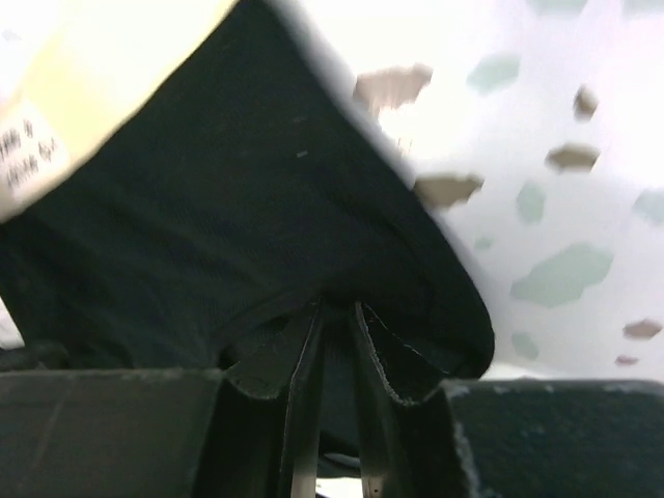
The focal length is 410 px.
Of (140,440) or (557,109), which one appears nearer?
(140,440)

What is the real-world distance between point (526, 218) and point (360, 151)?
0.160 feet

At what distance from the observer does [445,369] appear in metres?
0.147

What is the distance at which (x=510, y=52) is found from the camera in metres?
0.090

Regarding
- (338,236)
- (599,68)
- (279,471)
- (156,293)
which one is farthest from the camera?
(156,293)

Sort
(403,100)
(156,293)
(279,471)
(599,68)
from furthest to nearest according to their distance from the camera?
(156,293) → (403,100) → (599,68) → (279,471)

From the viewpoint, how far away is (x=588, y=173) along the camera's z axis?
0.096m

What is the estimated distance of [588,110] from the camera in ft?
0.294

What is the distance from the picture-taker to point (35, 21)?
0.144 meters

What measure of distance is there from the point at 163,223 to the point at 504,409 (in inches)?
6.34

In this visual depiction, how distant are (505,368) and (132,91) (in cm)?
16.1

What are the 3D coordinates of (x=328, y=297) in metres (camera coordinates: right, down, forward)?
(-0.004, 0.015, 0.152)

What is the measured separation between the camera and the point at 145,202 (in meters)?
0.165

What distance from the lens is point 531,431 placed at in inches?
1.22

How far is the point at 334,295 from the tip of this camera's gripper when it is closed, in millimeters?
3

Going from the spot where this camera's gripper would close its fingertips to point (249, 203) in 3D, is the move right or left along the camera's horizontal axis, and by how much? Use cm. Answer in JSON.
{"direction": "left", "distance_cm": 3.1}

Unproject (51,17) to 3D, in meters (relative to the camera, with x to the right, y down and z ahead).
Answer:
(-0.100, -0.083, 0.140)

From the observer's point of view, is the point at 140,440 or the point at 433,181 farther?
the point at 433,181

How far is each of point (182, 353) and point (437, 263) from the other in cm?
15.3

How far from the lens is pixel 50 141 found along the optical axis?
0.174 metres

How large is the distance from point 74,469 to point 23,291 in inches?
11.09

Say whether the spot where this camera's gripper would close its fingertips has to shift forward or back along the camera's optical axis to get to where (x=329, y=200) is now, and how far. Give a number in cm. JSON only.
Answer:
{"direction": "back", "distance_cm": 2.0}

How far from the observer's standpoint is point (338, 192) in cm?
12.7

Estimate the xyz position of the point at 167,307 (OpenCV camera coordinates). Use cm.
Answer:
(-8.4, 2.5, 19.9)

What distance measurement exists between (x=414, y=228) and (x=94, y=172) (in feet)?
0.451

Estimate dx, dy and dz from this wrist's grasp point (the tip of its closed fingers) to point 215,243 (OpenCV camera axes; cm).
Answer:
(-4.8, -2.3, 1.1)

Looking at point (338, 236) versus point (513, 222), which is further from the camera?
point (338, 236)
